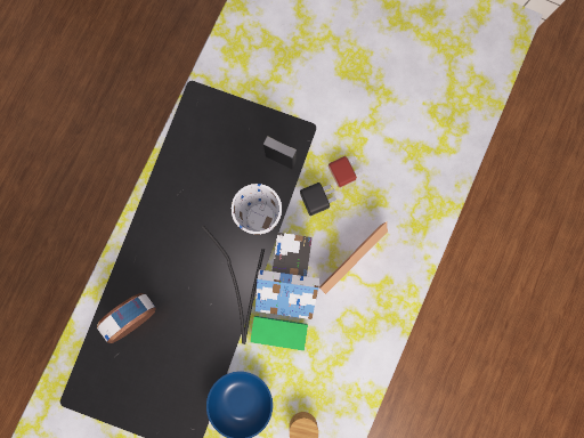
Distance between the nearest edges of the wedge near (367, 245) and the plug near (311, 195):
7.9 cm
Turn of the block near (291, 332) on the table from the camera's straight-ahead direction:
83°
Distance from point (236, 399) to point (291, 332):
13.8 cm
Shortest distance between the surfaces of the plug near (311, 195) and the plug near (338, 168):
1.1 cm
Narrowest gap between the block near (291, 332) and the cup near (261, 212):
13.1 cm
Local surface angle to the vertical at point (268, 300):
38°
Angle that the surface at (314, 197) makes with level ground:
0°
